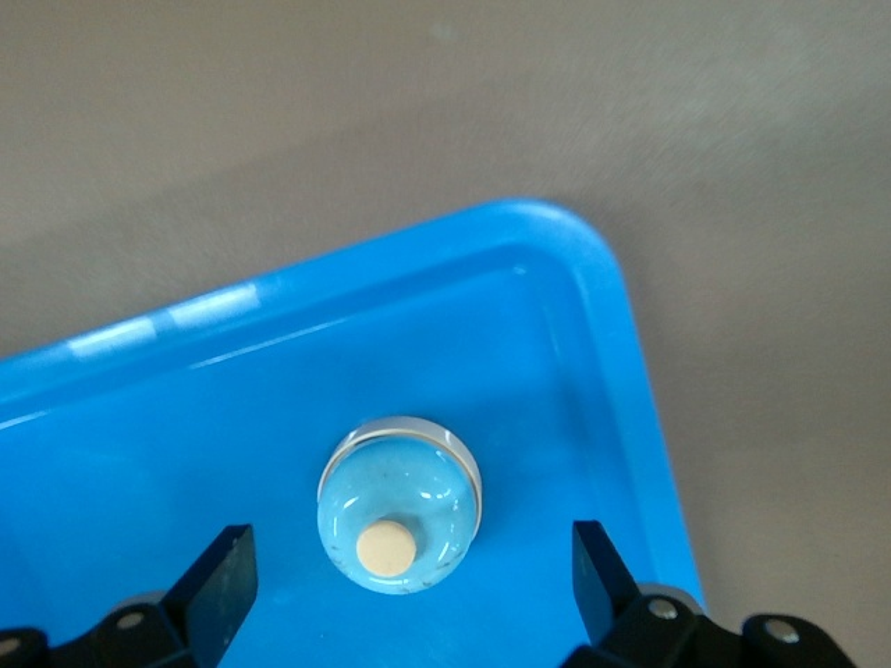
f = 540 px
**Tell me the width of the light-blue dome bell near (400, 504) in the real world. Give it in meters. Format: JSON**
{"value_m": 0.061}

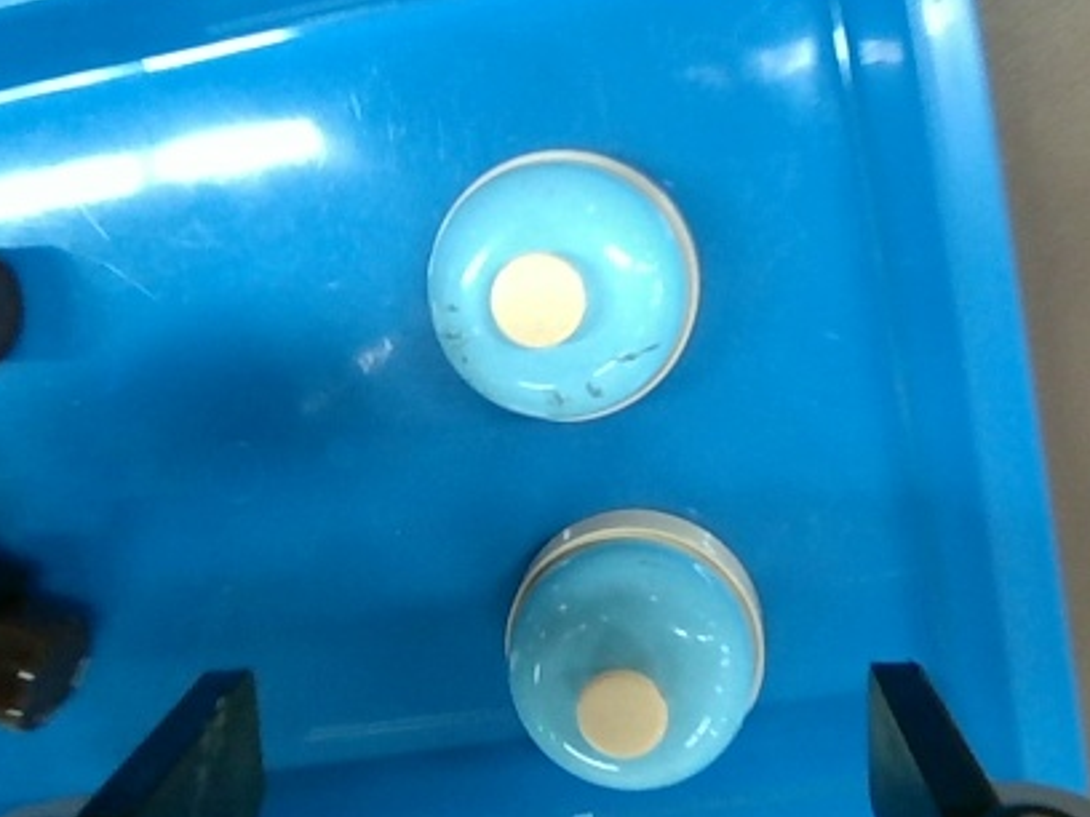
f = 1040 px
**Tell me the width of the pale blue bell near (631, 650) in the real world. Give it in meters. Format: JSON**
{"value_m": 0.061}

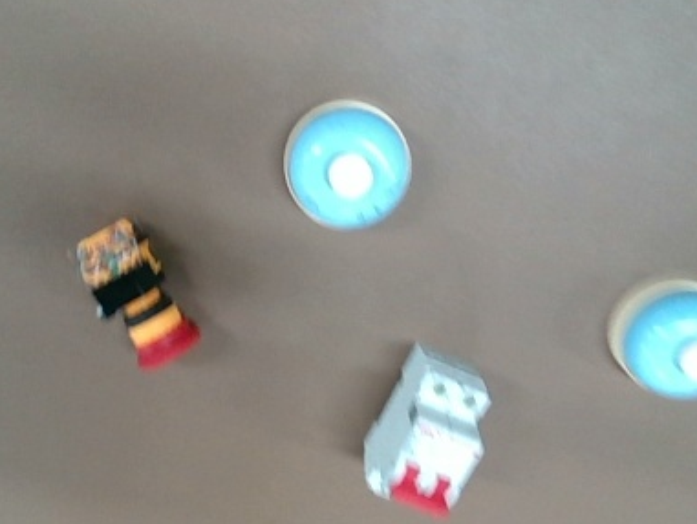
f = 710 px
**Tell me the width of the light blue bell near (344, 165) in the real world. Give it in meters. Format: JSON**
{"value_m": 0.061}

